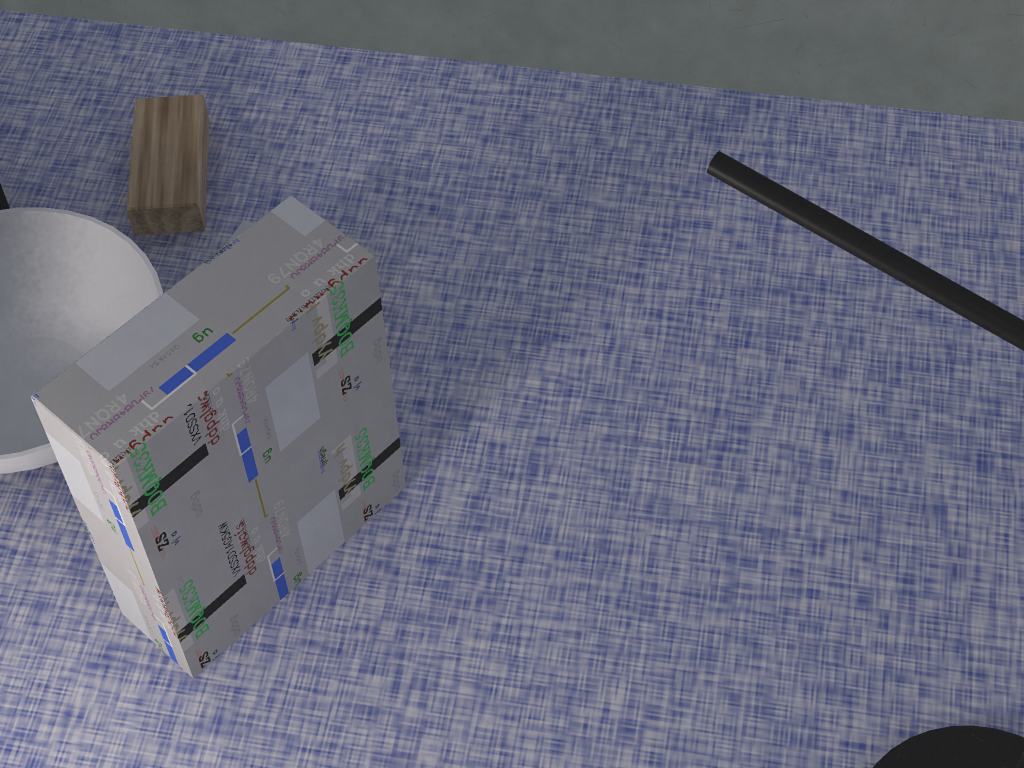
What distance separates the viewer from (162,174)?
1.144 meters

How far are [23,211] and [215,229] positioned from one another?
12.7cm

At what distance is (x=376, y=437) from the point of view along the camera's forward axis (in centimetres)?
96.8

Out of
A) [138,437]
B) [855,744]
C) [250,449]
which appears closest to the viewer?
[138,437]

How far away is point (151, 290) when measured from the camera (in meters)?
1.059

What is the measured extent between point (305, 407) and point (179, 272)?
0.277 meters

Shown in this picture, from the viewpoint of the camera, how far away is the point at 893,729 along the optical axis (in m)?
0.935

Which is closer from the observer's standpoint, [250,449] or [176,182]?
[250,449]

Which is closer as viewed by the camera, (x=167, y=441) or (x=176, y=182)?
(x=167, y=441)

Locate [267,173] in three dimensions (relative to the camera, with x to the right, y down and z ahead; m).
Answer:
(-0.164, -0.141, 1.180)

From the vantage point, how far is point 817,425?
3.446ft

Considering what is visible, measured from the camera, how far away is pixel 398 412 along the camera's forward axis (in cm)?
106.3

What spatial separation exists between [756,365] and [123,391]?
1.381 ft

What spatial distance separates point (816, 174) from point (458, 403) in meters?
0.296

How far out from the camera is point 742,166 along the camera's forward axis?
623 millimetres

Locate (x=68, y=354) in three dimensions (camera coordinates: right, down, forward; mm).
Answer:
(-274, -18, 1089)

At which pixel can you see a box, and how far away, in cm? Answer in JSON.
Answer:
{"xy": [232, 432], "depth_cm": 85.1}

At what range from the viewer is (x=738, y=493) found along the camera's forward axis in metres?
1.024
